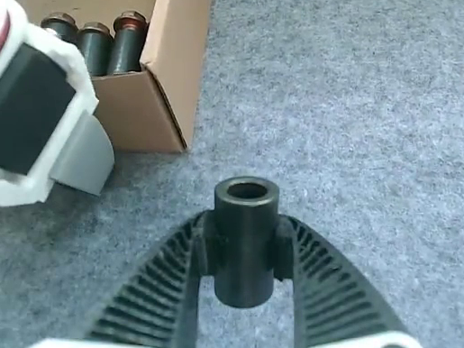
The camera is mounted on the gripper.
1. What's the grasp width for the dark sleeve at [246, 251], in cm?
2.1 cm.
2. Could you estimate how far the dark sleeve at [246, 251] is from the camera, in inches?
4.8 in.
